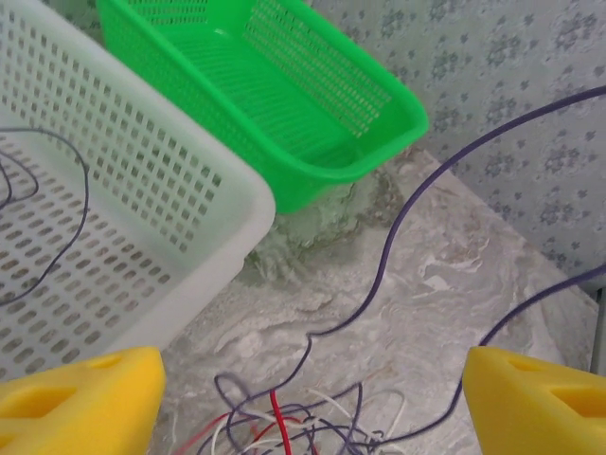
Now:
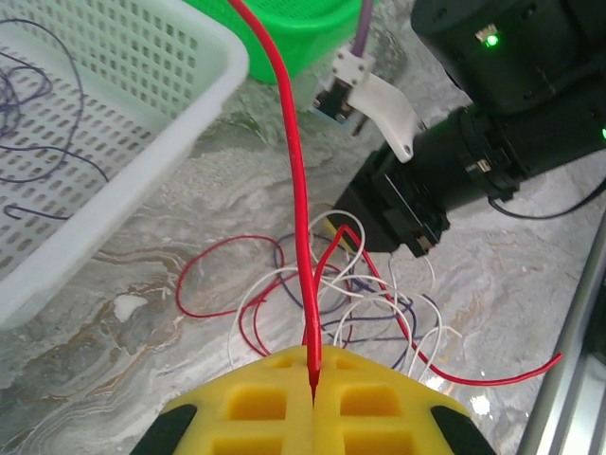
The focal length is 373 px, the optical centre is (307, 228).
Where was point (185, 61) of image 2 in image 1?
[202, 193]
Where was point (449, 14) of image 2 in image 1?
moved
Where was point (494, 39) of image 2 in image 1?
moved
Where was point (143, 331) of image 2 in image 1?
out of view
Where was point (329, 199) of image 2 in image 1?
[326, 353]
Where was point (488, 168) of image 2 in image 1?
moved
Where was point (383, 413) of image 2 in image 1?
on the gripper
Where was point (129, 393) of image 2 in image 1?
out of view
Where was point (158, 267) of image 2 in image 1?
hidden
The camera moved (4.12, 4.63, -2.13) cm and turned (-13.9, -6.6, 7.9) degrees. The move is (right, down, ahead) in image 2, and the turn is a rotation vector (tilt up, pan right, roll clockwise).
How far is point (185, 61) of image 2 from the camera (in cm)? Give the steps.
Match in image 1: (202, 193)
Lens distortion: small
Without the rotation = (202, 193) rotated by (13.9, 6.6, -7.9) degrees = (233, 113)
Parallax in y = 113 - 61 = 52 px
Pixels from centre = 113 - 228 = -115 px
Depth = (focal length · move down - pixels from centre · move ahead) / parallax = (373 · 4.63 - (-115) · (-2.13)) / 52 = (1726.99 - 244.95) / 52 = 1482.04 / 52 = 28.5 cm
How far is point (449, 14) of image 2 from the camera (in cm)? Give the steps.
Match in image 1: it moved, so can't triangulate
Estimated depth ≈ 15.3 cm
